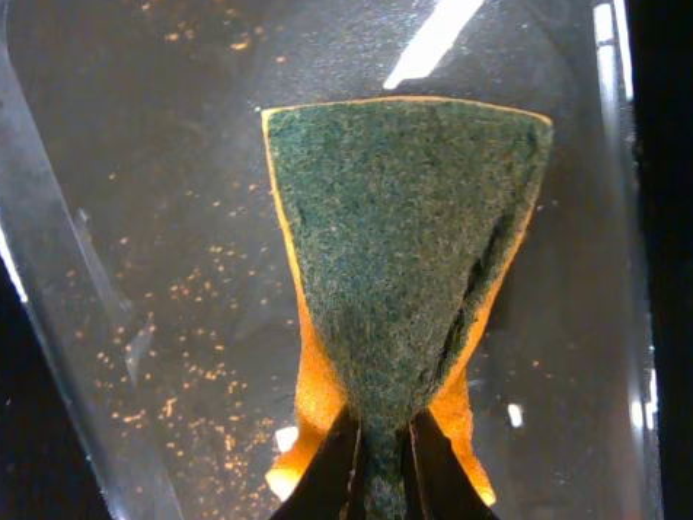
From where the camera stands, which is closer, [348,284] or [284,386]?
[348,284]

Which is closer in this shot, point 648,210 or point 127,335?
point 648,210

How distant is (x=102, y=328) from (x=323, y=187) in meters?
0.09

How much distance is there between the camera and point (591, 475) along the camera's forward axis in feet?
0.45

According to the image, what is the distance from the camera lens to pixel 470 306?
10.7cm

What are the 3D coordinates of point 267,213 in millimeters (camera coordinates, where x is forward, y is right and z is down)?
(130, -21, -13)

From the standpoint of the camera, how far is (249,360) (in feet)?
0.47

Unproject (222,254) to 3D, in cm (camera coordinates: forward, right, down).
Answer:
(13.5, -3.4, -0.2)

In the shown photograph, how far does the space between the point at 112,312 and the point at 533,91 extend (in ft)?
0.43

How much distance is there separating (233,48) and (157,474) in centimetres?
13.3

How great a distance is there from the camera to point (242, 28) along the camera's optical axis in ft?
0.39

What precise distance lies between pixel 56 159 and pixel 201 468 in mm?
102

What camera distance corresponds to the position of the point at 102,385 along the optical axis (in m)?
0.15

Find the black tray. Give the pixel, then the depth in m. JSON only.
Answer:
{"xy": [125, 289], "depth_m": 0.141}

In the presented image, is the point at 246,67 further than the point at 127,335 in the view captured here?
No

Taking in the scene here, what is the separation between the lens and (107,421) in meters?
0.15

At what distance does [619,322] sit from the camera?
0.12 m

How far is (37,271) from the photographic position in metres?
0.14
